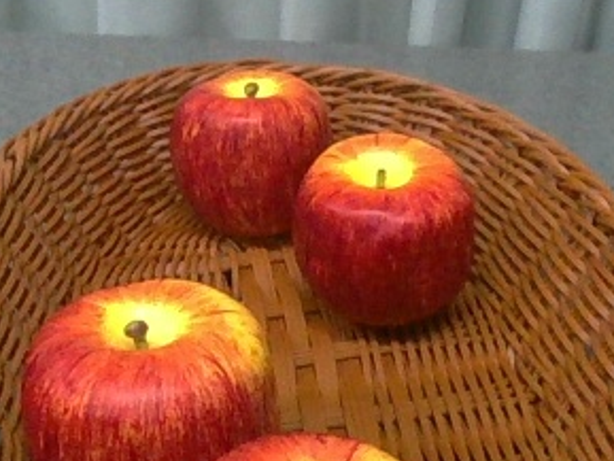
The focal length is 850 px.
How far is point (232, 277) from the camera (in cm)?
36.1
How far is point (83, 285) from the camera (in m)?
0.348
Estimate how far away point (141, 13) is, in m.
0.663
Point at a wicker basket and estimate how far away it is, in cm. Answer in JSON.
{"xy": [540, 404], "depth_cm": 29.3}
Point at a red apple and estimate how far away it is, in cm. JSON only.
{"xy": [247, 128], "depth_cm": 34.5}
